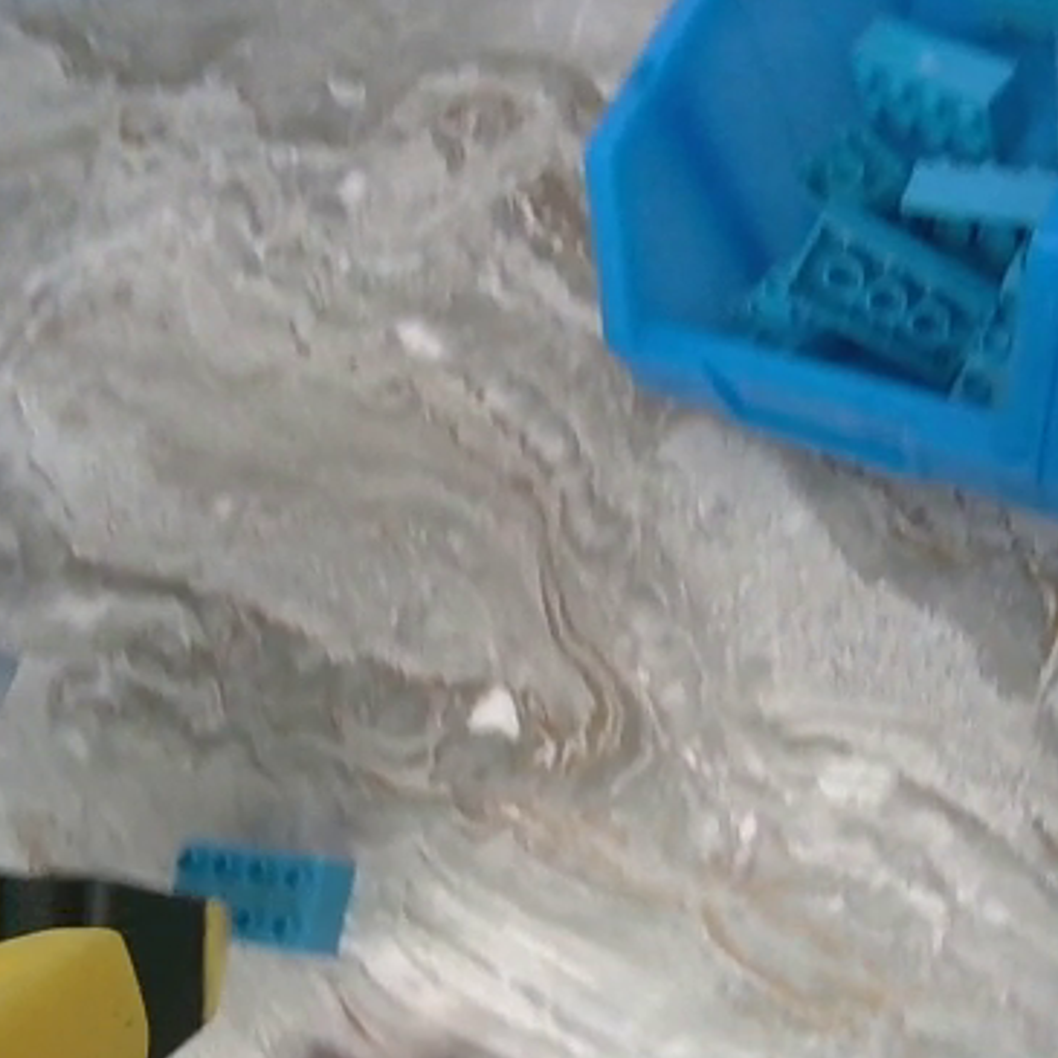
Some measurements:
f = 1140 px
To set a sponge in the same half of the image as the light blue plastic brick @ (288, 902), should the robot put it in the right or left half? -> left
A point further along the ray from the light blue lego @ (940, 94) past the light blue plastic brick @ (288, 902) lies on which side of the light blue plastic brick @ (288, 902), right or left? -> left
With y measured upward from the image's bottom edge, is the y of the light blue lego @ (940, 94) greater than the y of the light blue plastic brick @ (288, 902)? -> yes
